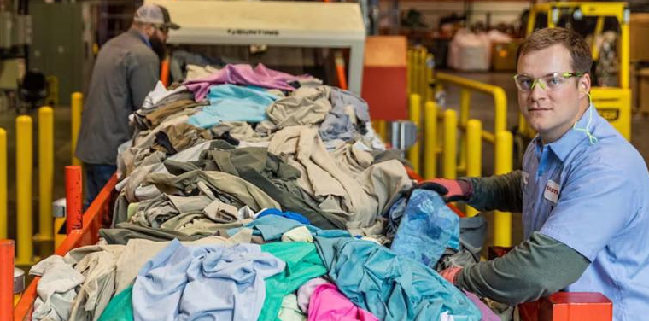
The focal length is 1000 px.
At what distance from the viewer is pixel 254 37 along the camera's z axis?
25.3 feet

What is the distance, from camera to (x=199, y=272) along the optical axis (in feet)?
9.25

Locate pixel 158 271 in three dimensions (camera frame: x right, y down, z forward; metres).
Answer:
(-0.46, 0.31, 2.78)

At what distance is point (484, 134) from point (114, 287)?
21.9ft

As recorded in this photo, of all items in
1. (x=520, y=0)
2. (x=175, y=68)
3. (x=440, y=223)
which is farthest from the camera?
(x=520, y=0)

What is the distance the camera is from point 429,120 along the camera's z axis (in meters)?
8.20

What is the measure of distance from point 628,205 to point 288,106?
2.73 meters

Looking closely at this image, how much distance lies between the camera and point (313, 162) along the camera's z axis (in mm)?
4434

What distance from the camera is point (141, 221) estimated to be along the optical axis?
3697 mm

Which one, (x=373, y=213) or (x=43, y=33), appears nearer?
(x=373, y=213)

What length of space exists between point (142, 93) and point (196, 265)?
4.21 m

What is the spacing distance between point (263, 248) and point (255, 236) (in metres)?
0.30

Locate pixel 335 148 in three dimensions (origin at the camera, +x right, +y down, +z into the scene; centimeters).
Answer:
(5, -6, 492)

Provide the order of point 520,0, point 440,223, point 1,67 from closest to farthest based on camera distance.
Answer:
point 440,223 < point 1,67 < point 520,0

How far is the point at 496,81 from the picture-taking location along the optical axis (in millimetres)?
24736

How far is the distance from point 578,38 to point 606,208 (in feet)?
1.82

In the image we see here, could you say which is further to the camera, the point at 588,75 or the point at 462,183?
the point at 462,183

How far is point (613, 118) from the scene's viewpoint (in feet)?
36.1

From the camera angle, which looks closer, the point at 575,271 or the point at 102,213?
the point at 575,271

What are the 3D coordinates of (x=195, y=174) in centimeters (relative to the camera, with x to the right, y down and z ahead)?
(-51, 6, 396)

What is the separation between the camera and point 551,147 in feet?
10.1

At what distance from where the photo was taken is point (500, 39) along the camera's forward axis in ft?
96.8

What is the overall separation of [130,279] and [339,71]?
5.27 metres
